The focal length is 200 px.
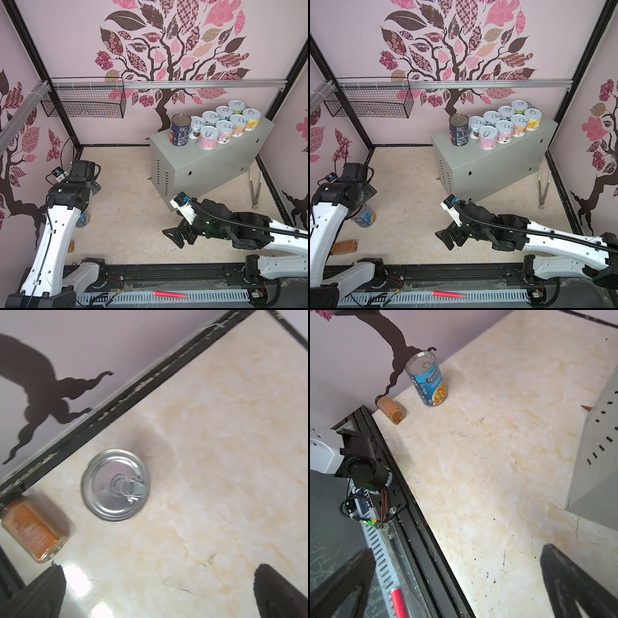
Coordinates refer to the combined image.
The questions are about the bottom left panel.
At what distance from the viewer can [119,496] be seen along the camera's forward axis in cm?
24.7

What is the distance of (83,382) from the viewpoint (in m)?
0.357

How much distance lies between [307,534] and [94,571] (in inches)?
14.88

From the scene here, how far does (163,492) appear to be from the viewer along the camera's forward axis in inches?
14.23

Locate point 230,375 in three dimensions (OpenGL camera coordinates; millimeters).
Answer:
(163, 176, -424)

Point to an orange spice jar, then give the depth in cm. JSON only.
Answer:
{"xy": [34, 532], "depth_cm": 29.5}

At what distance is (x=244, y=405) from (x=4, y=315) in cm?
39.6

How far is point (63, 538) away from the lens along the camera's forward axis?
12.37 inches

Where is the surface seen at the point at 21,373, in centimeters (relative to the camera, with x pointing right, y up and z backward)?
(-17.3, 11.1, -26.7)

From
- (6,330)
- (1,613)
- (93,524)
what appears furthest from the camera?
(93,524)

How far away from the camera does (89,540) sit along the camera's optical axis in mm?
337

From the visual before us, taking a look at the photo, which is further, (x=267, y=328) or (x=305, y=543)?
(x=267, y=328)

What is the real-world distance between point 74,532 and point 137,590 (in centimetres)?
13.5

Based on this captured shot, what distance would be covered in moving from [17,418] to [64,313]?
164mm

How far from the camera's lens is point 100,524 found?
34.3 cm

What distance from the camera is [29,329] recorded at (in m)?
0.232

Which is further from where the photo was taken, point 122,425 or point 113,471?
point 122,425

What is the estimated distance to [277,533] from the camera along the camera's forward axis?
0.358 metres
